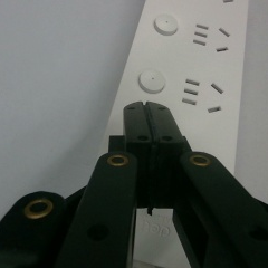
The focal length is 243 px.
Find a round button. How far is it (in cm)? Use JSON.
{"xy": [153, 82], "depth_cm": 13.8}
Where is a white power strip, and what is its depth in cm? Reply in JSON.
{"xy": [192, 84], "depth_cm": 14.1}
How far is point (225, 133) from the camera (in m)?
0.132
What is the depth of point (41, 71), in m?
0.167
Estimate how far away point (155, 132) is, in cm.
8.9
